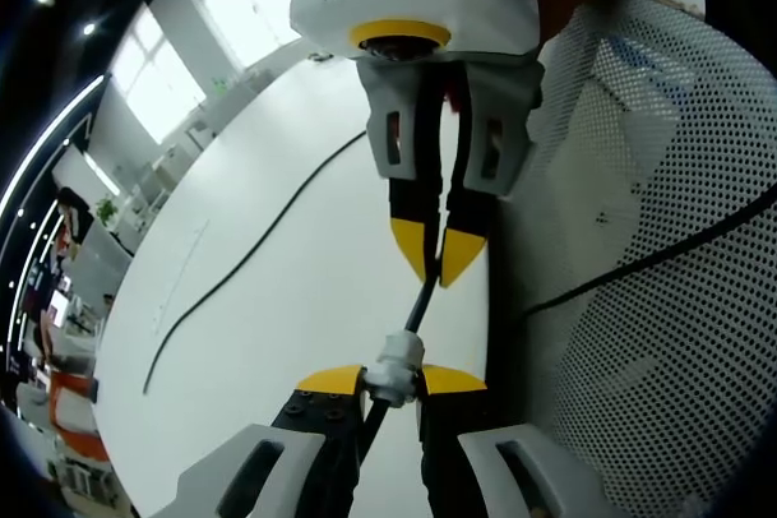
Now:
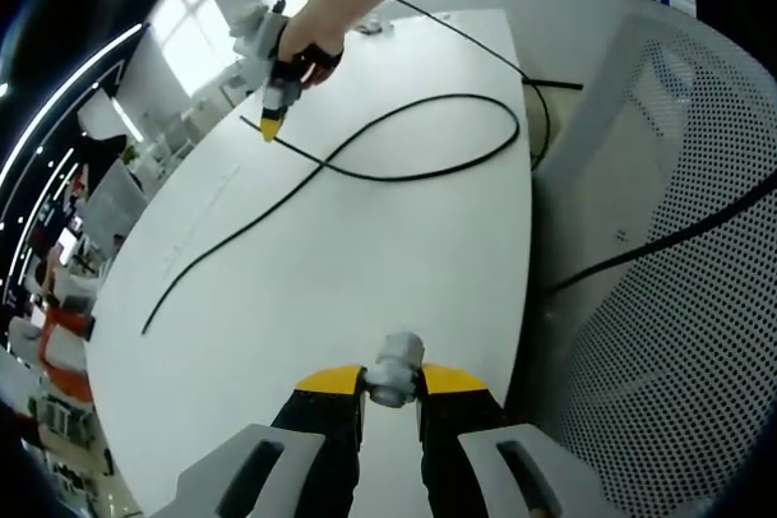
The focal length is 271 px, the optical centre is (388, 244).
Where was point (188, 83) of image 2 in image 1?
[155, 131]
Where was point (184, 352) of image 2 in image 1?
[188, 404]
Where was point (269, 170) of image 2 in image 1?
[242, 215]
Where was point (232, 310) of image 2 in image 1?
[226, 359]
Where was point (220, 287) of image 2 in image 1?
[211, 337]
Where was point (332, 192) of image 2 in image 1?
[302, 230]
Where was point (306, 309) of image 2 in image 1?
[294, 349]
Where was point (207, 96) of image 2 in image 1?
[175, 142]
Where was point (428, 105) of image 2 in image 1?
hidden
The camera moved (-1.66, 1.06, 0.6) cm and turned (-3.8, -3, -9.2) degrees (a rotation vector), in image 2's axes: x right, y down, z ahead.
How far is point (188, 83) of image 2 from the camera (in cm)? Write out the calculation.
In image 1: (155, 131)
Lens distortion: too large to triangulate
Depth by eye ≈ 250.7 cm
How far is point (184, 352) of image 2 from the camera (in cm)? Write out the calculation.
In image 1: (188, 404)
Lens distortion: too large to triangulate
Depth by eye ≈ 26.9 cm
